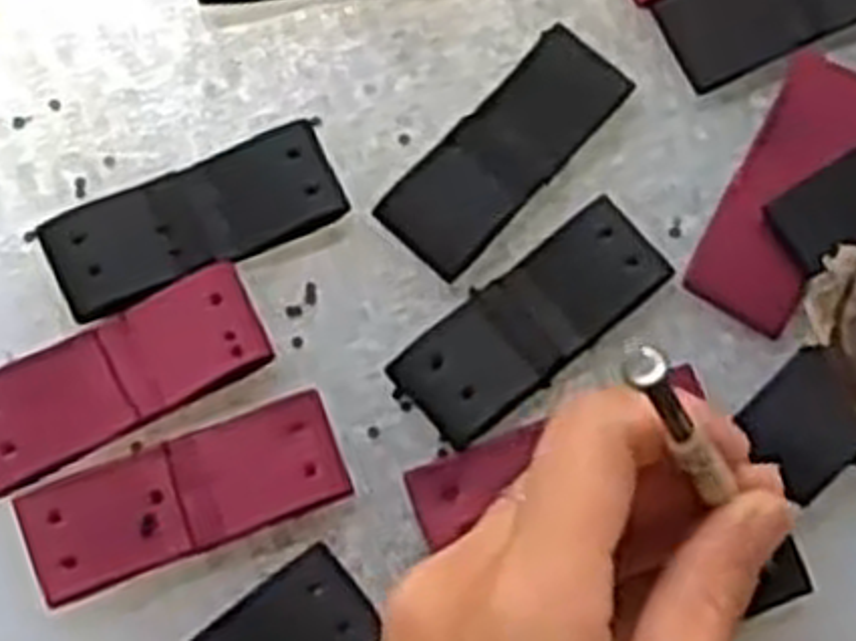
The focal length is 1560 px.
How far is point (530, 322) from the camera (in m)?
0.348
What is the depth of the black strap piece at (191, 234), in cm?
35.5
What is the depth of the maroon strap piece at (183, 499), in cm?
33.5
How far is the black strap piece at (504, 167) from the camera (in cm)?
36.6
